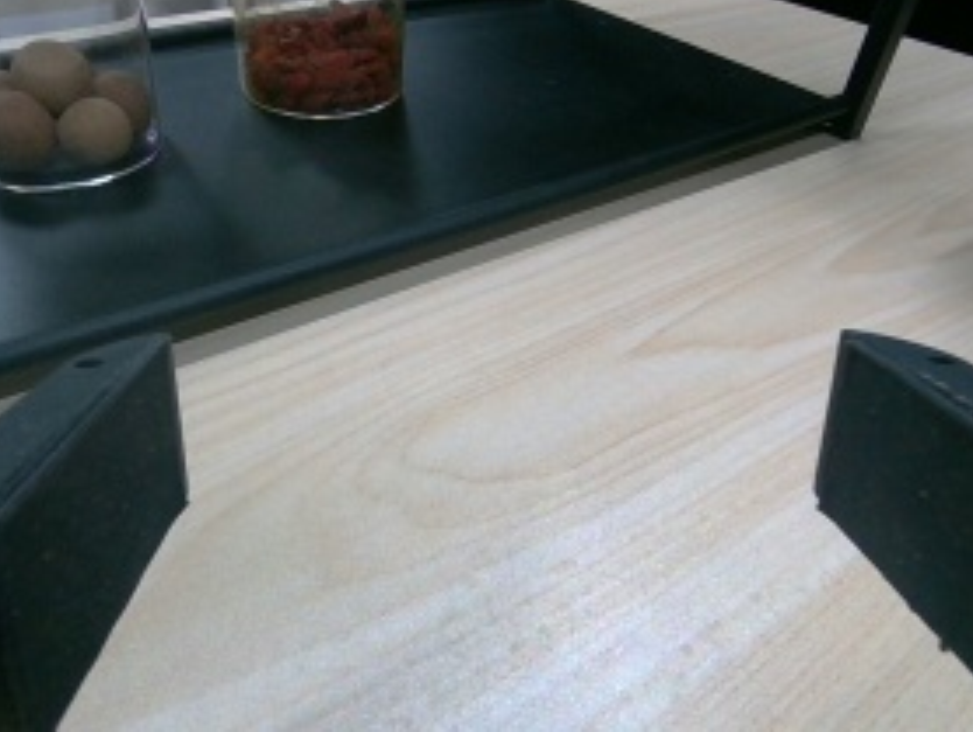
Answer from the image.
The estimated width of the red crumbly content at (320,57) is 3.5 centimeters.
Lengthwise, the red crumbly content at (320,57) comes in at around 5.8 centimeters.
